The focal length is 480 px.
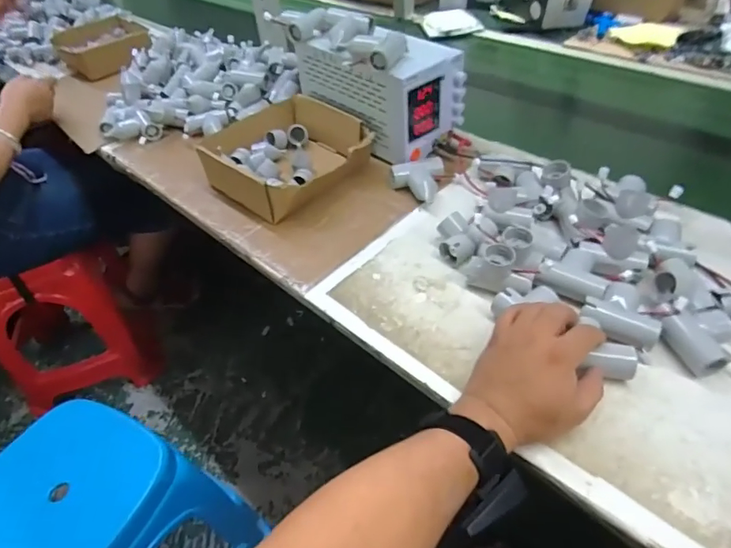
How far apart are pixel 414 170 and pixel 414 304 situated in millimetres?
236

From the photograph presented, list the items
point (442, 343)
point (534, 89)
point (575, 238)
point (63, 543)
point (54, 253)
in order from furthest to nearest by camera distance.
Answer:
point (534, 89) > point (54, 253) > point (63, 543) > point (575, 238) > point (442, 343)

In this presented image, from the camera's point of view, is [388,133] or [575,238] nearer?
[575,238]

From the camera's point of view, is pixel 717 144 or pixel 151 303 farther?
pixel 151 303

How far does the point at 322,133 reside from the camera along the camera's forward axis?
85.9 cm

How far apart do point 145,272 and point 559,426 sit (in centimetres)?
129.7

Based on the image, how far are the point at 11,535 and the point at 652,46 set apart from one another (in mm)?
1464

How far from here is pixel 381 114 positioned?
0.739 meters

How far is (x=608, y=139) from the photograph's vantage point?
1468mm

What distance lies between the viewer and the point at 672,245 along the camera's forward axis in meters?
0.563

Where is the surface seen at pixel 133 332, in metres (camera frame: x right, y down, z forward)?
(-0.708, 0.177, 1.454)

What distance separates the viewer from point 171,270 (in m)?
1.440

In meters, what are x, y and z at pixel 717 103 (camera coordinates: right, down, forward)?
(0.851, -0.411, 1.152)

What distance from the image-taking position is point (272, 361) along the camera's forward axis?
142.8 cm

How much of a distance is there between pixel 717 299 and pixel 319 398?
38.77 inches

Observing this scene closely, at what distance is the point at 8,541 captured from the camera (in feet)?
2.248

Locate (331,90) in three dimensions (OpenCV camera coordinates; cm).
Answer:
(-5.7, -30.6, 79.6)

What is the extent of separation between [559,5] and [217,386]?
1.332 meters

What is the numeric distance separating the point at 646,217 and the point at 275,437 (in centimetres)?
102.0

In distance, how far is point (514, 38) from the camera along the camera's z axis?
1.168 meters

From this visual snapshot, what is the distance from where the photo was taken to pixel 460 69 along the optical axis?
2.310 ft

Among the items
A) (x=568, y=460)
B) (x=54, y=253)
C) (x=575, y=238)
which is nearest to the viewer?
(x=568, y=460)
